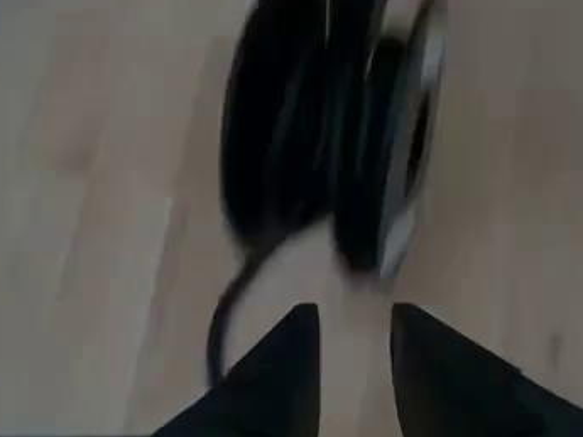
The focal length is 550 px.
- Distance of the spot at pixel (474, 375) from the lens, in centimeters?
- 7.3 centimeters
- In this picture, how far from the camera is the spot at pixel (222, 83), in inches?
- 9.1 inches
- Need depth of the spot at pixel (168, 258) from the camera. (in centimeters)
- 21.4 centimeters
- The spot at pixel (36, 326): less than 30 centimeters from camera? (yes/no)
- Yes
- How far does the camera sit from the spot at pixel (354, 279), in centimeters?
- 19.2 centimeters
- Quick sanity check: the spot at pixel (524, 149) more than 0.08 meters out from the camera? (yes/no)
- Yes
